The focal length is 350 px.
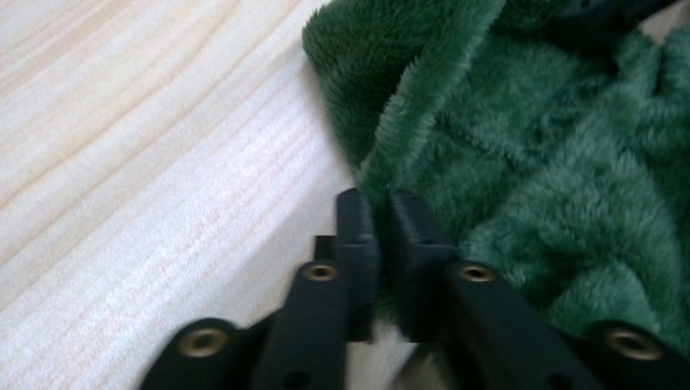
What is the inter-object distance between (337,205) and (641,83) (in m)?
0.11

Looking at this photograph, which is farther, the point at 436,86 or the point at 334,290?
the point at 436,86

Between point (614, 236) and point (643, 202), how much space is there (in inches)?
0.58

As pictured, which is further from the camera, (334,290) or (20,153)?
(20,153)

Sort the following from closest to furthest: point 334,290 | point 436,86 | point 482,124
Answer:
point 334,290
point 436,86
point 482,124

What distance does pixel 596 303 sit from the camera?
0.09 meters

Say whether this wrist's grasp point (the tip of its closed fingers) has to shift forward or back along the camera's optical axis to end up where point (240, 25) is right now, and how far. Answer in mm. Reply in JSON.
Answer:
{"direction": "forward", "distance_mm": 23}

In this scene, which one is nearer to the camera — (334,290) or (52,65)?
(334,290)

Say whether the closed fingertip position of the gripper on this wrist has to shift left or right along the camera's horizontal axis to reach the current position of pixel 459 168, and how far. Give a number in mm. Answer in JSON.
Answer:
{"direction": "right", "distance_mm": 25}

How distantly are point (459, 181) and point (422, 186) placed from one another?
0.01 m

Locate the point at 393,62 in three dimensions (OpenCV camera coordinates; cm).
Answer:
(1.3, -3.7, 9.9)

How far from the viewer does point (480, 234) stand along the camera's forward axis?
9.7cm

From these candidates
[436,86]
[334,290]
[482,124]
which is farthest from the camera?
[482,124]

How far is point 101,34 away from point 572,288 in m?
0.17

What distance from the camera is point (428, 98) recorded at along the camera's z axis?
90 mm

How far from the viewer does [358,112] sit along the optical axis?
10.9 cm

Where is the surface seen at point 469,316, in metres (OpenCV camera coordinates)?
(0.021, 0.020, 0.059)

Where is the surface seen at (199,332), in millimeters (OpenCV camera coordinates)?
(-25, 23, 60)

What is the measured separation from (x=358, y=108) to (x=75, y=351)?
108mm

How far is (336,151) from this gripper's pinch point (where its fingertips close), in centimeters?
2.6

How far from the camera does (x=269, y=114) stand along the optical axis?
0.416 feet

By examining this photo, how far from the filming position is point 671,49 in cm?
12.3

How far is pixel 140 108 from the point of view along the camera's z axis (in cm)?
12.2

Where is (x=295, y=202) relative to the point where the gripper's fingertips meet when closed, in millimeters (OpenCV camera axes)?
(-26, -5, 5)

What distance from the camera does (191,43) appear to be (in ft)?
0.43

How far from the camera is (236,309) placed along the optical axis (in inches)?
4.21

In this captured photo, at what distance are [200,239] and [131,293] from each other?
0.03 m
